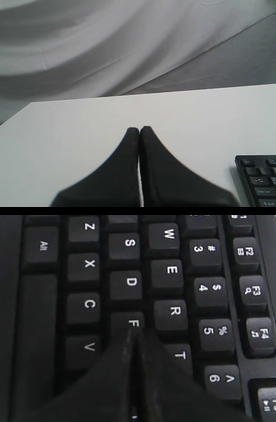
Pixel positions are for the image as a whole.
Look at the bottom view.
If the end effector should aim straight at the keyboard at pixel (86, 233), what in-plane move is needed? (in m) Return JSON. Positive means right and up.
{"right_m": -0.022, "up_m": 0.041}
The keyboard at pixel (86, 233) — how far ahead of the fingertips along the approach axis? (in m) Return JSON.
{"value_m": 0.048}
